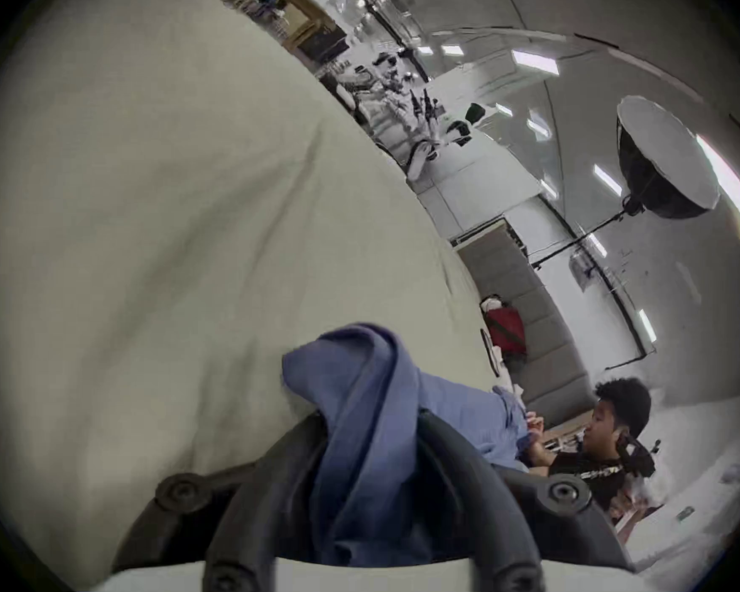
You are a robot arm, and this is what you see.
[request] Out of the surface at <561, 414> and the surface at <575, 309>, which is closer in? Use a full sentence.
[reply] Between the surface at <561, 414> and the surface at <575, 309>, the one that comes first in depth is the surface at <561, 414>.
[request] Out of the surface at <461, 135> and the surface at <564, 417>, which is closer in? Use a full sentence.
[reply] Between the surface at <461, 135> and the surface at <564, 417>, the one that comes first in depth is the surface at <564, 417>.
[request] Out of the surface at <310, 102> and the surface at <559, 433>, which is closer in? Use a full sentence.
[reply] Between the surface at <310, 102> and the surface at <559, 433>, the one that comes first in depth is the surface at <310, 102>.
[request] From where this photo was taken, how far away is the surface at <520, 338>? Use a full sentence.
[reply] Judging by eye, the surface at <520, 338> is 34.0 inches from the camera.
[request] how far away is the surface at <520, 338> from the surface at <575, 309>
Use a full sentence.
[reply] distance from the surface at <575, 309> to the surface at <520, 338> is roughly 267.9 inches
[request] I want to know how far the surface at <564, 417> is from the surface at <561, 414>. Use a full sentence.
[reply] The surface at <561, 414> lies at a distance from the surface at <564, 417> of about 0.8 inches.
